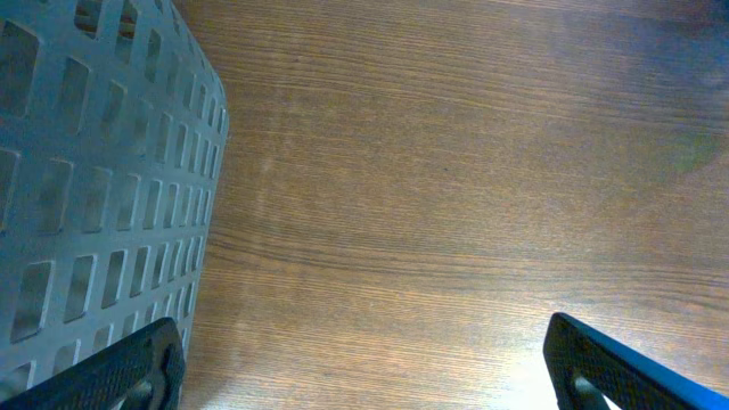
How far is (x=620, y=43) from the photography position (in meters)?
0.35

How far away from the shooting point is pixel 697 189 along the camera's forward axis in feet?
1.13

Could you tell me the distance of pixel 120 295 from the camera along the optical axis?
0.672 ft

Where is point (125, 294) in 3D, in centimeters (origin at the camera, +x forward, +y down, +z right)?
(21.0, 5.1, -13.8)

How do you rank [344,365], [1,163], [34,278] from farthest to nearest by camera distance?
[344,365]
[34,278]
[1,163]

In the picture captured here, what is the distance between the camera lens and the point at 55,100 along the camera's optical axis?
139 mm

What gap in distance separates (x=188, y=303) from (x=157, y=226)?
10.9cm

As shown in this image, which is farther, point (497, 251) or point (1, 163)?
point (497, 251)

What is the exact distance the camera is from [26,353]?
0.14 meters

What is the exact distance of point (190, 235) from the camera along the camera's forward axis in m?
0.30

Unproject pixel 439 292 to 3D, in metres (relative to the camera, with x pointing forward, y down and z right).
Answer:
(0.339, 0.079, 0.067)

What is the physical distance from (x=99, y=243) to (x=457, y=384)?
0.30 m

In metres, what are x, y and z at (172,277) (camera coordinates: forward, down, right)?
(0.275, 0.053, -0.145)

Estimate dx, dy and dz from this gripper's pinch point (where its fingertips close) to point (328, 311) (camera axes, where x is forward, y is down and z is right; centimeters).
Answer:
(24.3, 6.3, -3.4)

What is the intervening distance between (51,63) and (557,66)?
1.238 feet

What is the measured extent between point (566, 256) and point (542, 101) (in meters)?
0.15

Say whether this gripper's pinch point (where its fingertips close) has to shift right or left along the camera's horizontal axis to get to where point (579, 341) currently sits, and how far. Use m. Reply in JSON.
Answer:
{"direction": "right", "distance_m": 0.048}

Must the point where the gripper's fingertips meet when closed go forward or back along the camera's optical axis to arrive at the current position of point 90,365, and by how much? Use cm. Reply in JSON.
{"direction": "back", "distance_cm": 2.6}

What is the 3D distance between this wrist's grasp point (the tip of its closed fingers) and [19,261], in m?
0.13

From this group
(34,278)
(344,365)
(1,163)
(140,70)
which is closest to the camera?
(1,163)

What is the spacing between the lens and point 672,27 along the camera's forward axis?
0.35 metres

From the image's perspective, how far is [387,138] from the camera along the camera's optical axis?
0.35 m

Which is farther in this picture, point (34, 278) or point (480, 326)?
point (480, 326)

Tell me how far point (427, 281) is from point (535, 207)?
122 millimetres

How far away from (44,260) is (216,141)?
0.20 meters

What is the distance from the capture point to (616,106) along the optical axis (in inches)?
13.72
